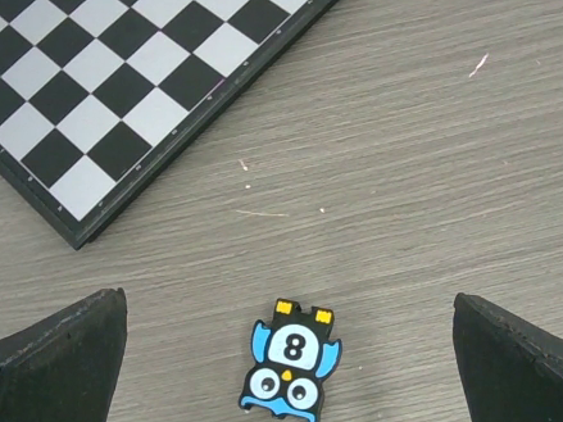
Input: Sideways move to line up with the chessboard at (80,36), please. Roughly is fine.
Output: 16 cm left
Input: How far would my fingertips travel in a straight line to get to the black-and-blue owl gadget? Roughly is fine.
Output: 19 cm
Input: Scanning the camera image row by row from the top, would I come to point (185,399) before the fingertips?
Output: no
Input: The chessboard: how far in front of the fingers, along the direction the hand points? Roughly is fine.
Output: 31 cm
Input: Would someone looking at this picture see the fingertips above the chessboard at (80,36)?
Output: no
